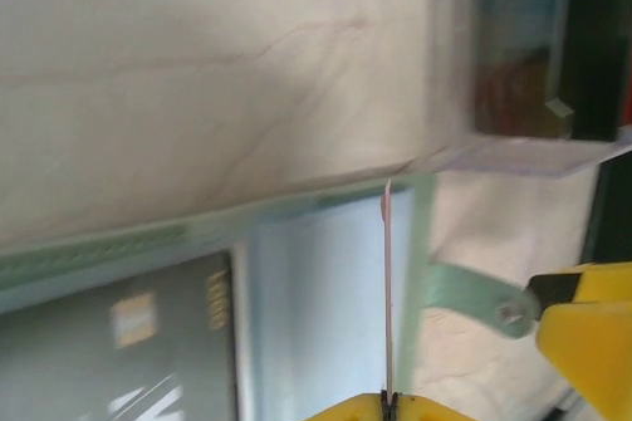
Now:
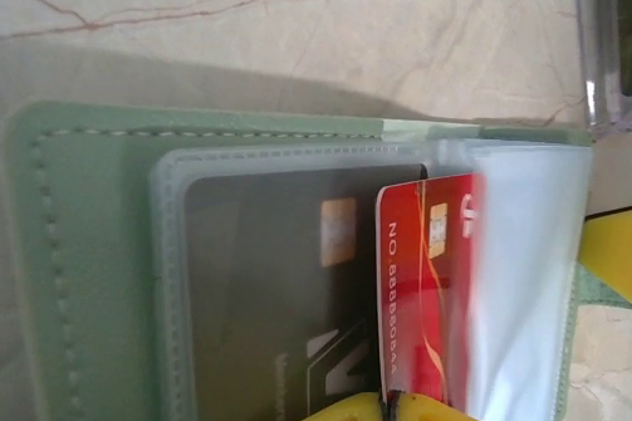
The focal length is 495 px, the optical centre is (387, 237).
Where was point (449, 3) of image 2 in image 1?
[314, 70]
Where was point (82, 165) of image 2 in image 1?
out of view
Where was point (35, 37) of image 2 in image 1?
out of view
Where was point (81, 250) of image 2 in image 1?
out of view
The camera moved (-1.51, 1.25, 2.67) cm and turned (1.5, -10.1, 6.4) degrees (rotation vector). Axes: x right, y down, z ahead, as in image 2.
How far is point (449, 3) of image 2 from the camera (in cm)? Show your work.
In image 1: (314, 70)
Lens distortion: small
Corrected for the turn = (314, 70) rotated by (-1.5, 10.1, -6.4) degrees = (385, 91)
Parallax in y = 91 - 3 = 88 px
Pixels from centre = 91 - 237 = -146 px
Depth = (focal length · move down - pixels from centre · move ahead) / parallax = (495 · 1.25 - (-146) · 2.67) / 88 = (618.75 - (-389.82)) / 88 = 1008.57 / 88 = 11.5 cm
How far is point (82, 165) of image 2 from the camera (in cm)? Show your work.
In image 1: out of view, so can't triangulate
Estimated depth ≈ 6.9 cm
